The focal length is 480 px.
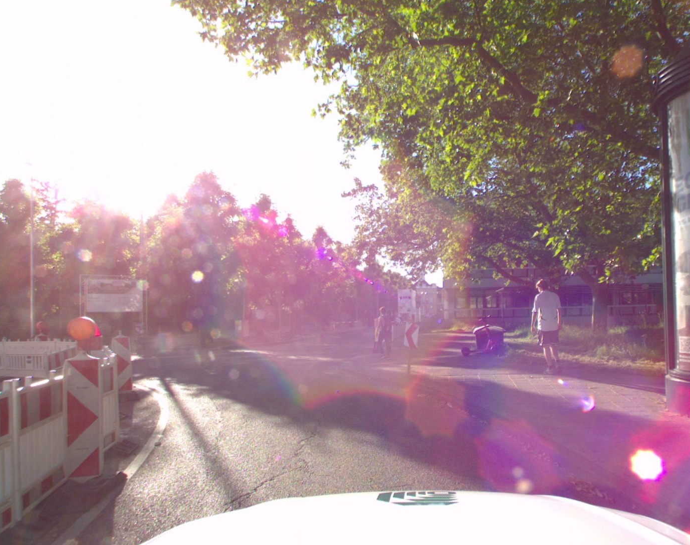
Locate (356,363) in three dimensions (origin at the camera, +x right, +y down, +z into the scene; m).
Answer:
(0.40, 2.66, 14.11)

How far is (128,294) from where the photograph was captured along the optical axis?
2495 centimetres

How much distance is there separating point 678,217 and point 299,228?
38075 millimetres

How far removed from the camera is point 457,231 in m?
17.1

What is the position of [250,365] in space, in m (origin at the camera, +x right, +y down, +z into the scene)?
(-2.82, 2.86, 15.28)

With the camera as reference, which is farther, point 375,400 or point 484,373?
point 484,373

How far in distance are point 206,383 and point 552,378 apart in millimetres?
7515

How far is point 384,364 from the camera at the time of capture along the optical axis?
517 inches

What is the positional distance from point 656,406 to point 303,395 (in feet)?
19.2

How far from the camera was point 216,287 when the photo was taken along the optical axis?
2643 cm

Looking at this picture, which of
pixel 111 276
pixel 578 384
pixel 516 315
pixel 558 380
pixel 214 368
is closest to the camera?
pixel 578 384

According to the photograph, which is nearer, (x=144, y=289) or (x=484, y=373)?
(x=484, y=373)

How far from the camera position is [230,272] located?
89.2 feet

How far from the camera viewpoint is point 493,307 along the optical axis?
42956 millimetres

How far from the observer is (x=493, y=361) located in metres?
12.5

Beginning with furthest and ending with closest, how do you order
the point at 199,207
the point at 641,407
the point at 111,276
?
the point at 199,207 > the point at 111,276 > the point at 641,407

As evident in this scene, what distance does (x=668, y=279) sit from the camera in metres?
5.81

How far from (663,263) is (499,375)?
168 inches

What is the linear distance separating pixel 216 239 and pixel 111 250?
21.9 feet

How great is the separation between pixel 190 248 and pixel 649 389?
22.3 metres

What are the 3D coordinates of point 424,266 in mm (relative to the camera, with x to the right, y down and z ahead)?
(5623, -397, 33149)

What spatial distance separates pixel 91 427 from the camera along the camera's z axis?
4514mm

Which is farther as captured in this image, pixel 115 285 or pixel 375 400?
pixel 115 285
